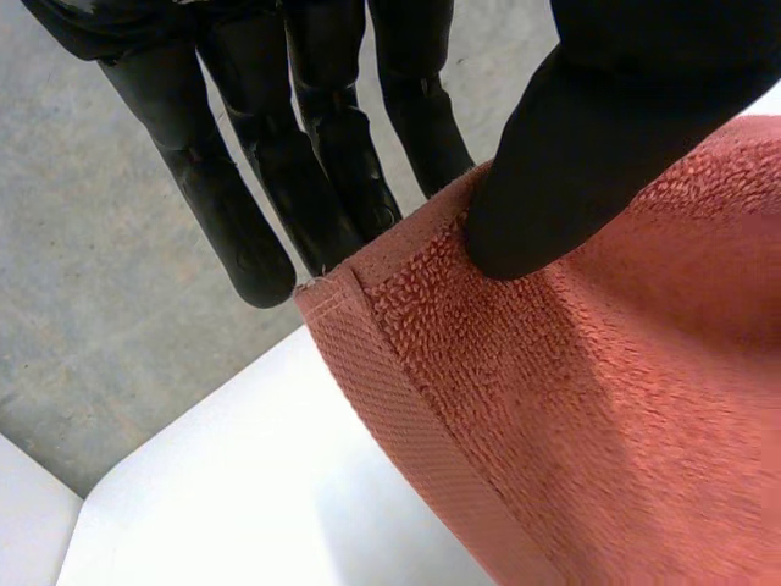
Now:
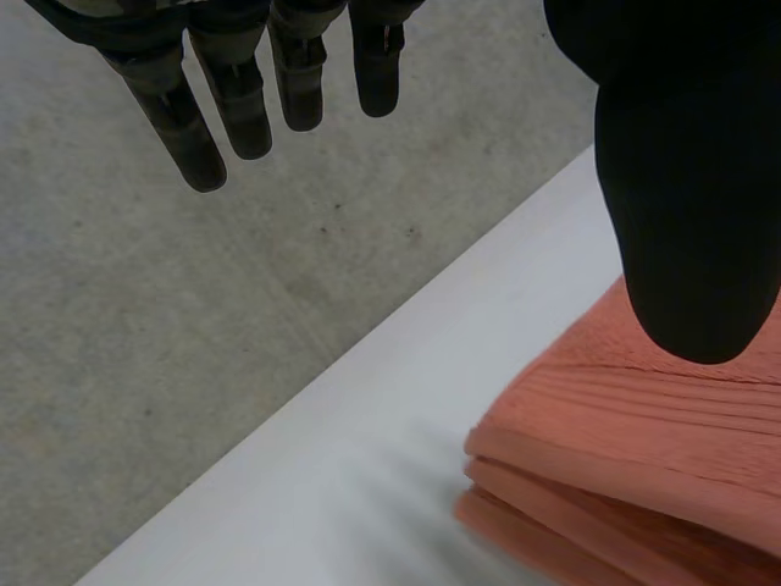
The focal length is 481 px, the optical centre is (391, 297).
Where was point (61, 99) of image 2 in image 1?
out of view
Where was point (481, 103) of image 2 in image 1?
out of view
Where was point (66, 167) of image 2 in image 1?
out of view
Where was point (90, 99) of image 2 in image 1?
out of view
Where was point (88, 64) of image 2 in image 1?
out of view
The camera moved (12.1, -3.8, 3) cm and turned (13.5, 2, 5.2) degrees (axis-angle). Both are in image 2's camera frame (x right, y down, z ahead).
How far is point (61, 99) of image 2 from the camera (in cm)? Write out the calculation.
In image 1: out of view, so can't triangulate
Depth by eye ≈ 53.0 cm
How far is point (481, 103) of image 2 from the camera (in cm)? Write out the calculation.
In image 1: out of view, so can't triangulate
Depth by eye ≈ 77.3 cm
